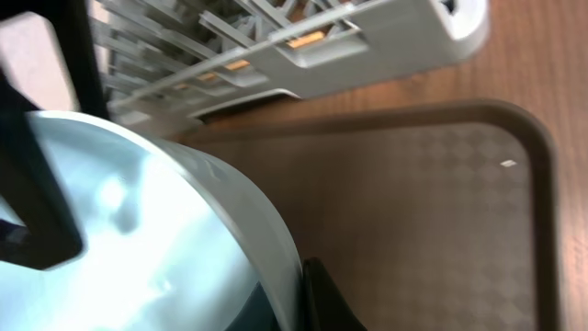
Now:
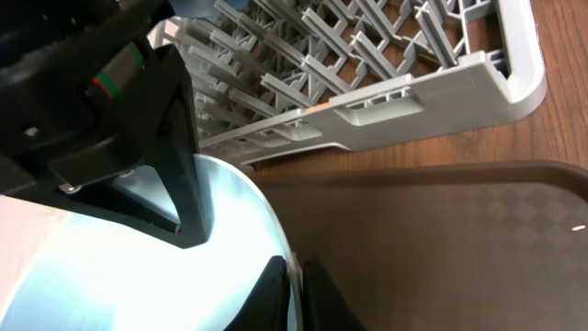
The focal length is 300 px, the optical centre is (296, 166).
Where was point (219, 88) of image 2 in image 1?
[162, 36]
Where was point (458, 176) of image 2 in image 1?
[403, 119]
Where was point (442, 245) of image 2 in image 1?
[386, 189]
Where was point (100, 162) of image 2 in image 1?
moved
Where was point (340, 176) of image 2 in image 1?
[289, 125]
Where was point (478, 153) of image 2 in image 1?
[423, 95]
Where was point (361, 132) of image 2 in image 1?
[308, 76]
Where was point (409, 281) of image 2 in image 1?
[355, 225]
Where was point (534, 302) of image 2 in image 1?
[465, 235]
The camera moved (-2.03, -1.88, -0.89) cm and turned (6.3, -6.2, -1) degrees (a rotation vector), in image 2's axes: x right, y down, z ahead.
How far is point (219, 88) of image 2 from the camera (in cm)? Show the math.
Match in image 1: (162, 36)
Lens distortion: small
With the camera's turn undone = (162, 36) rotated by (-6.3, 6.2, 1) degrees = (205, 76)
Disparity in x = 205 - 219 = -14 px
Pixels from centre = 205 - 296 = -91 px
Depth = (focal length * move right - pixels from centre * move ahead) / disparity = (300 * (-2.03) - (-91) * (-0.89)) / (-14) = (-609 - 80.99) / (-14) = -689.99 / (-14) = 49.3 cm
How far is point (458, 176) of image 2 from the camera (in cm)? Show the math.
Match in image 1: (403, 119)
Lens distortion: small
With the camera's turn undone = (403, 119) rotated by (-6.3, 6.2, 1) degrees = (440, 153)
Disparity in y = 153 - 176 = -23 px
Pixels from centre = 153 - 166 = -13 px
Depth = (focal length * move down - pixels from centre * move ahead) / disparity = (300 * (-1.88) - (-13) * (-0.89)) / (-23) = (-564 - 11.57) / (-23) = -575.57 / (-23) = 25.0 cm
